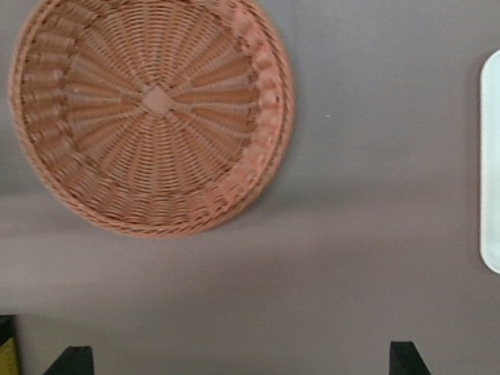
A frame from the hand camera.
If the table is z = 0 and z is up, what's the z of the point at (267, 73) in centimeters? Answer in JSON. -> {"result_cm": 3.7}
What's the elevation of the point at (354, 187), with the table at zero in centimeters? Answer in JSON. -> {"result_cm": 0.0}
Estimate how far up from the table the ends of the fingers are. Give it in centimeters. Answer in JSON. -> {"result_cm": 42.7}
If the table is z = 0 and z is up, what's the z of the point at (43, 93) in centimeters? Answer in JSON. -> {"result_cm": 3.2}
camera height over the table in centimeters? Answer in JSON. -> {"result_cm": 58.0}
